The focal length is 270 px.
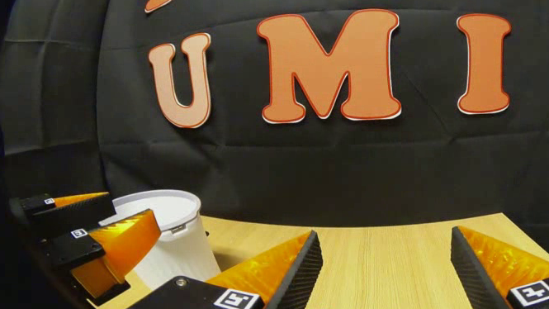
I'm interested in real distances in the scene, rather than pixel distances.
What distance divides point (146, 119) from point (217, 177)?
1.125 ft

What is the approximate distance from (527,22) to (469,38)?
21.7 centimetres

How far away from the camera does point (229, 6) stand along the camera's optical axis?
2.135 ft

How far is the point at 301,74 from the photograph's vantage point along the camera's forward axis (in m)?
0.617

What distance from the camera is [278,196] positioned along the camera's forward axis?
0.769 m

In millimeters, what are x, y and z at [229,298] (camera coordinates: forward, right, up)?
(82, -21, -56)

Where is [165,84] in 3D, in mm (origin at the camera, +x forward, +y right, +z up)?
(794, -364, 232)

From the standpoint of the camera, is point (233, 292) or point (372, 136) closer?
point (233, 292)

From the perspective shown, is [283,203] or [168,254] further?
[283,203]

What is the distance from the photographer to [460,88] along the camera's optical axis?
52.3 cm

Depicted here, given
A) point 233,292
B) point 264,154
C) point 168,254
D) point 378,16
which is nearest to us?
point 233,292

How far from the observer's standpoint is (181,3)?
717 millimetres

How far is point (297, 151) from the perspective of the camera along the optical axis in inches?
27.34

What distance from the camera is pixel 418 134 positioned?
58.8cm

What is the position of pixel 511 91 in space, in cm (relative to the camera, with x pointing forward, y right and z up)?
(47.8, 58.7, 18.4)

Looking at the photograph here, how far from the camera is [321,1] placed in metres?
0.564

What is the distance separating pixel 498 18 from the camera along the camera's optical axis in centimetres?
43.1

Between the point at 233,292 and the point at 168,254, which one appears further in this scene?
the point at 168,254

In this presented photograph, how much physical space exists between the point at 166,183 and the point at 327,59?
71.6 cm

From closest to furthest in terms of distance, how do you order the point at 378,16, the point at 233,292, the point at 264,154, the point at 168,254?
the point at 233,292 < the point at 168,254 < the point at 378,16 < the point at 264,154

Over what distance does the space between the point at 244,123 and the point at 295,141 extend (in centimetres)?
14.7

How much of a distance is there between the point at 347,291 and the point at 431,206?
36.8 cm

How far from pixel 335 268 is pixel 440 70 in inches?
23.09
